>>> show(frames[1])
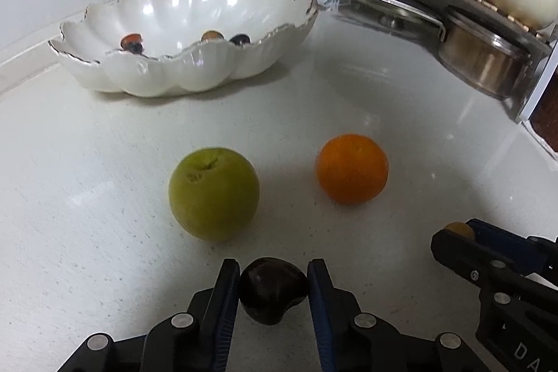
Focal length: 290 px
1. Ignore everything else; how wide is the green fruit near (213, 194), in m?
I'd say 0.046m.
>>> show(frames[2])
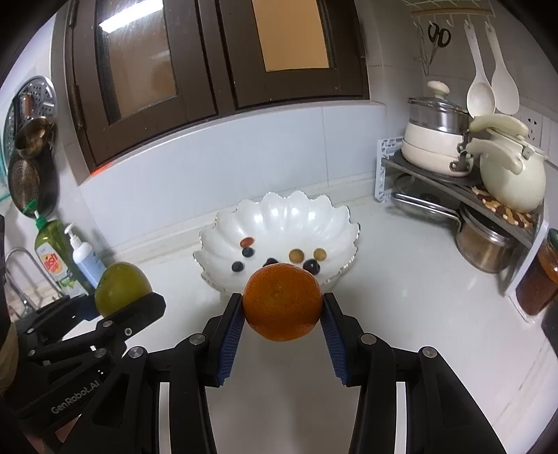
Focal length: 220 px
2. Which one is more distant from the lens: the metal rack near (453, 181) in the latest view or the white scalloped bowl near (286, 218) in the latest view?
The white scalloped bowl is farther.
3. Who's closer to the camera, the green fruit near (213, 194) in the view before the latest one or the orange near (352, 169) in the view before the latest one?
The green fruit is the nearer one.
